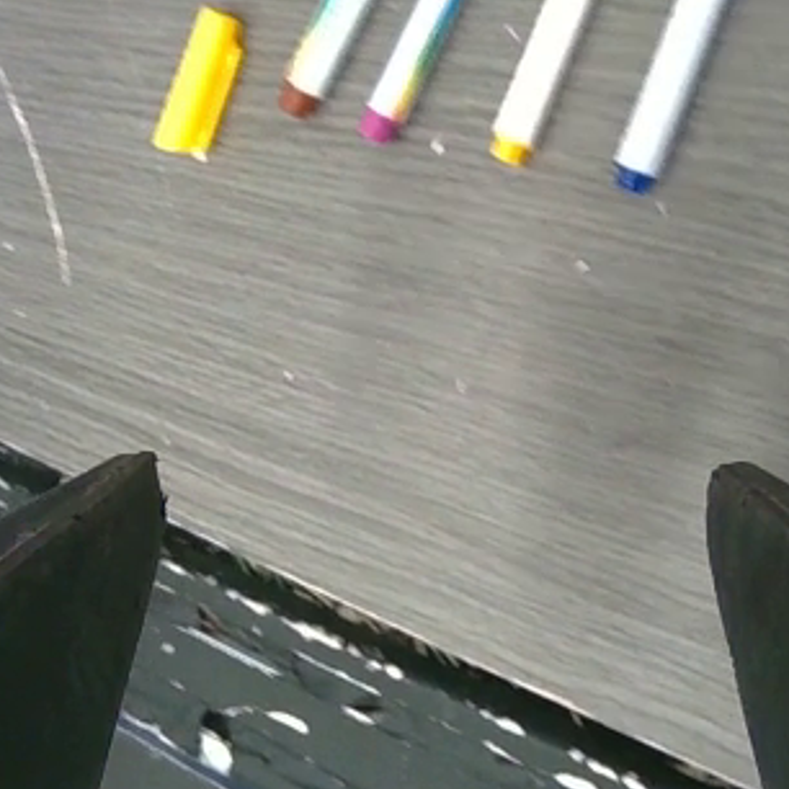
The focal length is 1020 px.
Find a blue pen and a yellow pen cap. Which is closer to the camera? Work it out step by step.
Blue pen: pixel (684, 39), depth ≈ 21.5 cm
Yellow pen cap: pixel (204, 78), depth ≈ 28.2 cm
Compare the depths: 21.5 < 28.2
Closer to the camera: blue pen
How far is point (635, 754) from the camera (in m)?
0.25
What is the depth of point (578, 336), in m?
0.24
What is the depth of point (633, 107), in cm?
23.0
